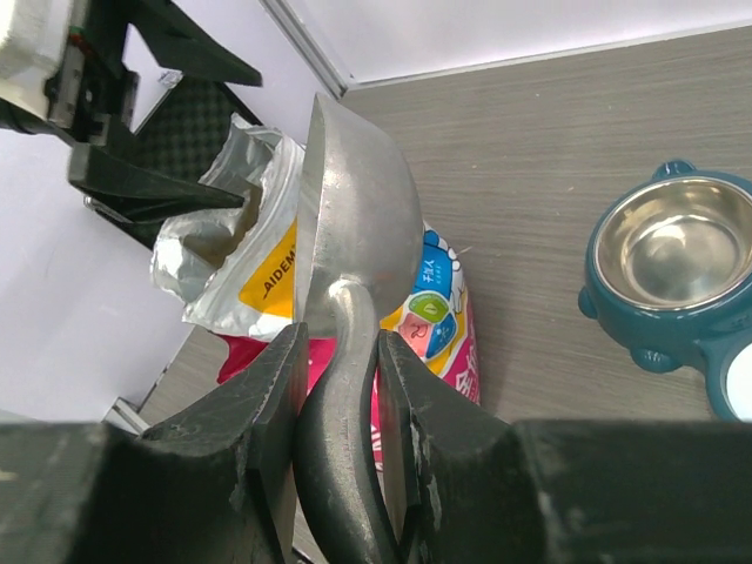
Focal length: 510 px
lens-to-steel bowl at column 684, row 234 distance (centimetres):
42.1
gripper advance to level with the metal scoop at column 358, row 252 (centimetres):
3.0
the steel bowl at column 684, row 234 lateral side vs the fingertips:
right
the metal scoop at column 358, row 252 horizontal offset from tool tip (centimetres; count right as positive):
0.6
